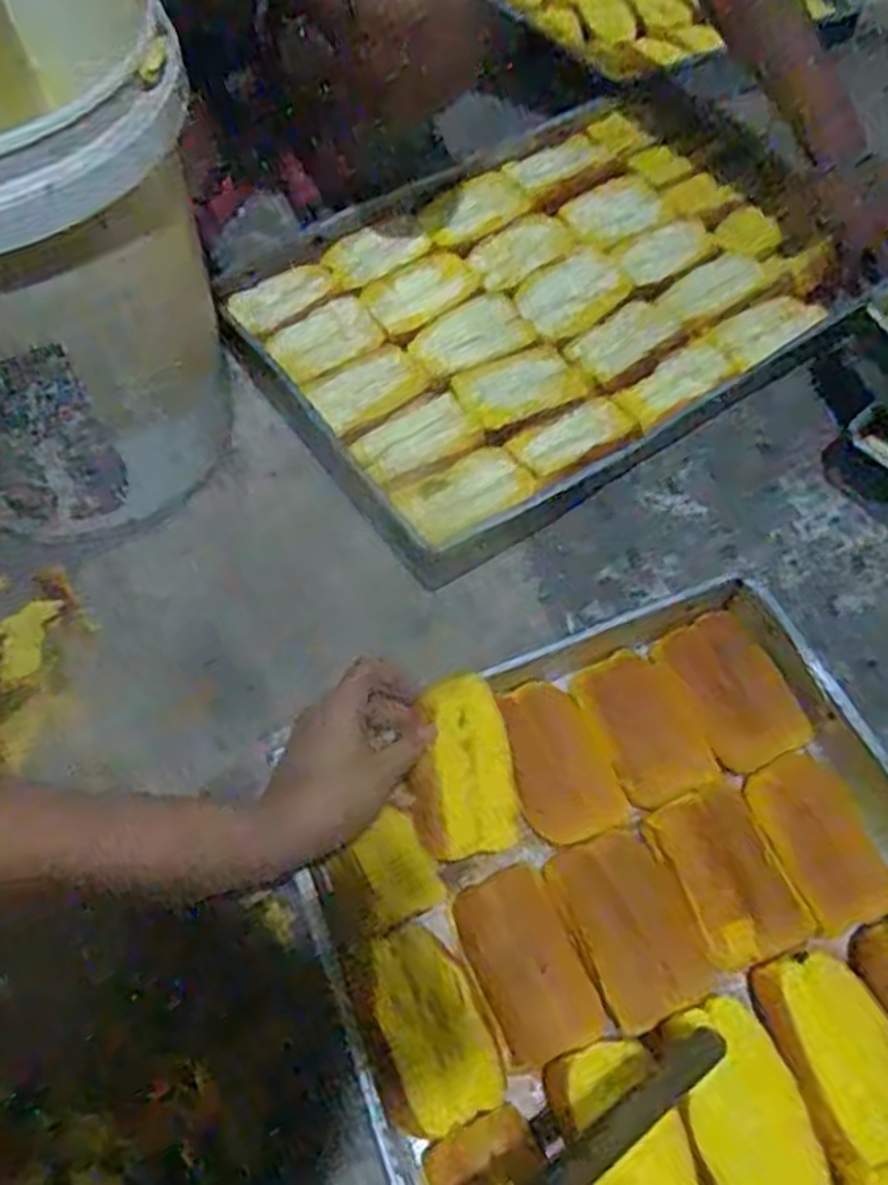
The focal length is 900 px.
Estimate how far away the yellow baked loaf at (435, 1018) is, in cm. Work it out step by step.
Edge pixels: (380, 935), (463, 1126)
Real span ≈ 13.2 cm
Apparent span = √((463 − 380)² + (1126 − 935)²) = 208 px
Distance from the camera = focal length × real span ÷ apparent span = 900 × 13.2 ÷ 208 = 57.1 cm
